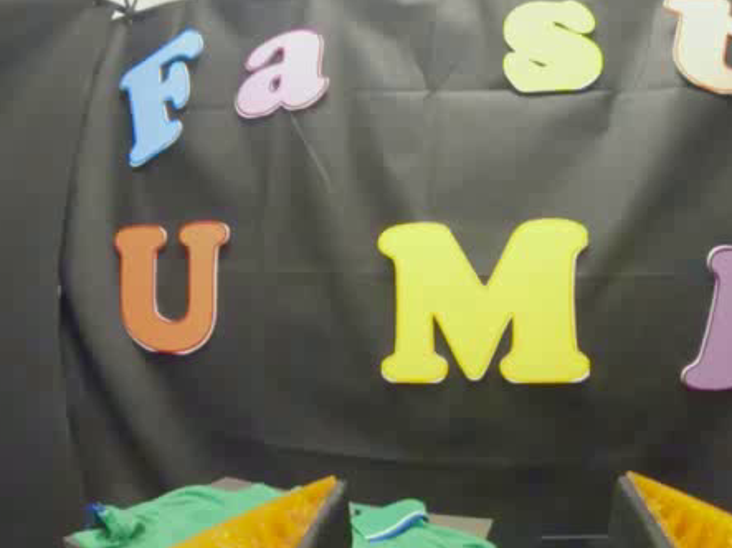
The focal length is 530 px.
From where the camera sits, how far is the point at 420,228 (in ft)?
2.967

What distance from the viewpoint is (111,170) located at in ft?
3.812

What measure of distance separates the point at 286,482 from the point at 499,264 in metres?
0.646

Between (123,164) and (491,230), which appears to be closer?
(491,230)

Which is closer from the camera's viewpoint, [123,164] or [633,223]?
[633,223]

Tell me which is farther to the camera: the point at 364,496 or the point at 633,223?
the point at 364,496

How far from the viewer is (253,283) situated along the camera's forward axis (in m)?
1.010

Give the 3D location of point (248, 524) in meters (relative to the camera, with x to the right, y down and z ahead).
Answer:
(-0.034, 0.072, 0.120)

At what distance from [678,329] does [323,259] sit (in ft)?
2.084

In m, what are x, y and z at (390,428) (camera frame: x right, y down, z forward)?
(0.035, 0.317, 0.924)

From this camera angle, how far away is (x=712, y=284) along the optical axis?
0.758 meters

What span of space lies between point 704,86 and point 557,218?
1.378 feet

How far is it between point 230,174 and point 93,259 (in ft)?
1.391

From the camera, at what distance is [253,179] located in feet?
3.375

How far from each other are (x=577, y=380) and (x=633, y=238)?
29.1 cm

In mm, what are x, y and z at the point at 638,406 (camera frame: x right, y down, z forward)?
(451, 263, 790)

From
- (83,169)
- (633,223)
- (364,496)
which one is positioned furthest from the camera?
(83,169)

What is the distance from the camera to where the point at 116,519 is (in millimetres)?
436

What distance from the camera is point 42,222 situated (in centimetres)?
107.8

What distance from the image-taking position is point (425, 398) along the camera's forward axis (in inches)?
35.36

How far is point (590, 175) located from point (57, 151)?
1.193 meters

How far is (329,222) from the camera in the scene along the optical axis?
37.62 inches

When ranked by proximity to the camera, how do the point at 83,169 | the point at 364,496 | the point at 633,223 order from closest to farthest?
the point at 633,223 → the point at 364,496 → the point at 83,169
